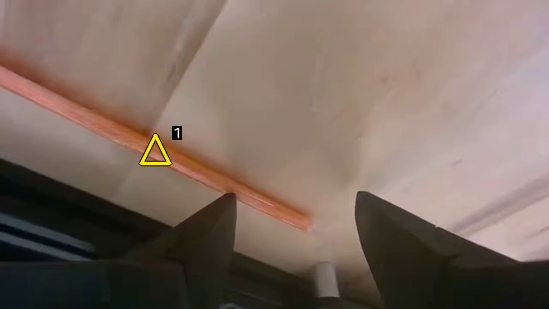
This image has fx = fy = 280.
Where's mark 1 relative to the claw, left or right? Left.
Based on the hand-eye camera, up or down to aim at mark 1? Up.
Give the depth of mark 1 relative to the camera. 102 millimetres.
